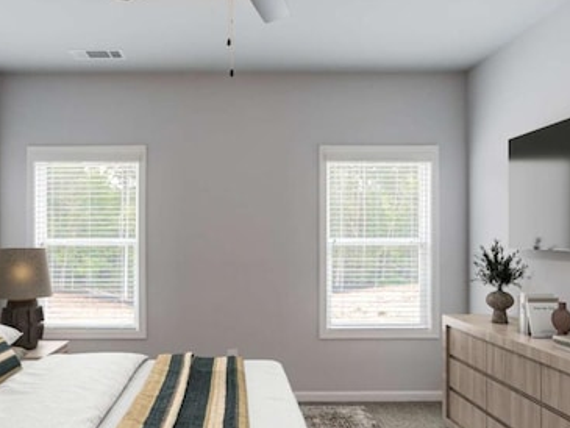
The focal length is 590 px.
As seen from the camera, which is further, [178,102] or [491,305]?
[178,102]

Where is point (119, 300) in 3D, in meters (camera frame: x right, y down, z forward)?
(-1.39, 0.73, 4.76)

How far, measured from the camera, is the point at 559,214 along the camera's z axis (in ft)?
11.7

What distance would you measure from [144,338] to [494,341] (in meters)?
2.66

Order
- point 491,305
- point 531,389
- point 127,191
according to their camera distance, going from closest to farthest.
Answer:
1. point 531,389
2. point 491,305
3. point 127,191

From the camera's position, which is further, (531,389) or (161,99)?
(161,99)

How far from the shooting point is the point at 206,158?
190 inches

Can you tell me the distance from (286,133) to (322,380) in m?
2.07

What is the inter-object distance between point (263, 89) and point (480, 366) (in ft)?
8.73

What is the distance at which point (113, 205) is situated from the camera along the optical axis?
15.6ft

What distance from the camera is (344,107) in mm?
4987

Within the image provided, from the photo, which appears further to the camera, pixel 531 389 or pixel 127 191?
pixel 127 191

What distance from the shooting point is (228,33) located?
3.96 m

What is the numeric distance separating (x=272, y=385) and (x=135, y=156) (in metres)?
2.62

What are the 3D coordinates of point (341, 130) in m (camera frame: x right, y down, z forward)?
(0.45, -0.69, 4.97)

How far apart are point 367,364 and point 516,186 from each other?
1876 mm

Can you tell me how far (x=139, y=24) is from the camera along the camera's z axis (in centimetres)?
372

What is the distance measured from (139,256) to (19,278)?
109 centimetres

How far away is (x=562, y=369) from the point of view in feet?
9.66

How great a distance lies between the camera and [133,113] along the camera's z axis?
4.78 m

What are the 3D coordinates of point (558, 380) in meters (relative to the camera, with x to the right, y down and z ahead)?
(1.30, 0.80, 3.00)

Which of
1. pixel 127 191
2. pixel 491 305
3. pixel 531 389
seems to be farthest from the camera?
pixel 127 191

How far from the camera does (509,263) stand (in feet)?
13.3
